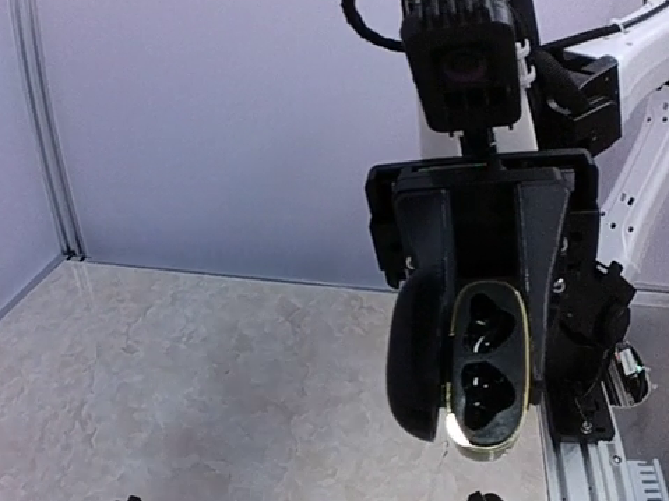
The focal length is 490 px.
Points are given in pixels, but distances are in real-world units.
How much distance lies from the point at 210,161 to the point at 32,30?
364 millimetres

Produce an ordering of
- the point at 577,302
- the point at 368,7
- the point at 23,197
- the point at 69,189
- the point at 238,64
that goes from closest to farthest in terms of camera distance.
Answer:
1. the point at 577,302
2. the point at 368,7
3. the point at 238,64
4. the point at 23,197
5. the point at 69,189

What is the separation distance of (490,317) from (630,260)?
0.35m

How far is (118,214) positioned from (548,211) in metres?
0.74

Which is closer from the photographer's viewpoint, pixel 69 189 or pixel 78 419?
pixel 78 419

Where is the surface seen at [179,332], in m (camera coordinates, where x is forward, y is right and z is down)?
(0.578, -0.189, 0.100)

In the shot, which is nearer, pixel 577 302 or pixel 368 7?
pixel 577 302

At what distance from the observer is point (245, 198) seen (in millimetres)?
709

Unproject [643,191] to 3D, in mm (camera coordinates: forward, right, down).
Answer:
(400, 290, -58)

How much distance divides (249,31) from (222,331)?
383 mm

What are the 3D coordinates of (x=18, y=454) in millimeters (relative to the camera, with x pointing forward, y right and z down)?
(395, -316, 203)

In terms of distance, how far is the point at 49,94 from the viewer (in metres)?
0.67

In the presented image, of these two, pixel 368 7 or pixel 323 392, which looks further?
pixel 368 7

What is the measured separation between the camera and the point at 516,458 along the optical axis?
1.360 feet

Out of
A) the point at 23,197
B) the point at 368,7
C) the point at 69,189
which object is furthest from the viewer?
the point at 69,189

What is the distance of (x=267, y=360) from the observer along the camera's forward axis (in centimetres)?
53.5

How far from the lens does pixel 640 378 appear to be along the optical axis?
49.2 cm

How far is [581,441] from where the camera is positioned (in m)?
0.42

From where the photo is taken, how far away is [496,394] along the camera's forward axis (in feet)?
0.42

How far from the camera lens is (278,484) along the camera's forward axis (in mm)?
393

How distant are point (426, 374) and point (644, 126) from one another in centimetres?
42.9

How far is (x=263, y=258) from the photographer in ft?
2.47

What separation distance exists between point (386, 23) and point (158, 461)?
0.55m
